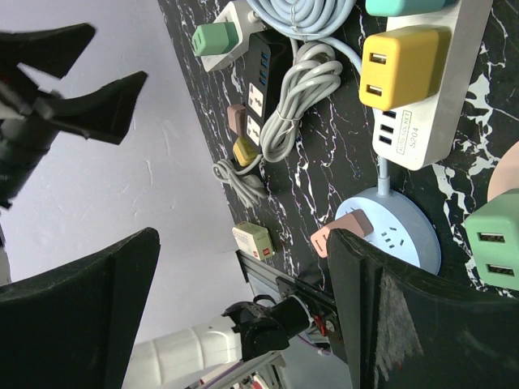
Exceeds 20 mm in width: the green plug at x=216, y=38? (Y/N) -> Y
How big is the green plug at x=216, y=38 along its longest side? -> ~59 mm
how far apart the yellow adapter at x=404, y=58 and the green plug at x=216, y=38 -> ~273 mm
